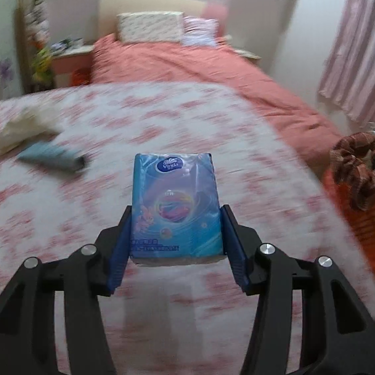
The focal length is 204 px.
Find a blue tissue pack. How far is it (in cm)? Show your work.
Pixel: (175, 204)
Endpoints: (131, 209), (220, 209)
Size in the image = 220 - 131 = 89 px
Physical size: about 4.8 cm
Distance = focal length * physical size / size in the image = 204 * 4.8 / 89 = 11.0 cm
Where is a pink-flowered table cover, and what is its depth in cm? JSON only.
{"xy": [14, 227], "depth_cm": 15.2}
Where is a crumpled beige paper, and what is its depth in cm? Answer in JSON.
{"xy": [20, 130], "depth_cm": 22.2}
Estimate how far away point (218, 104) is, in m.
0.401
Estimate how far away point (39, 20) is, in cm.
124.9
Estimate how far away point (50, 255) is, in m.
0.146
